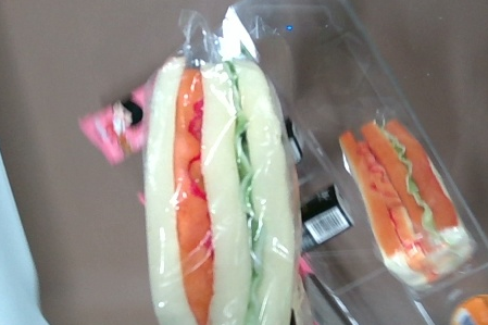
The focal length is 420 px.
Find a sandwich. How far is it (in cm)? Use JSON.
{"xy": [424, 241], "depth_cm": 23.9}
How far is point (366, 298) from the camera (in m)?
0.542
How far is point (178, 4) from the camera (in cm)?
44.0
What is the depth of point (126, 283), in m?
0.583
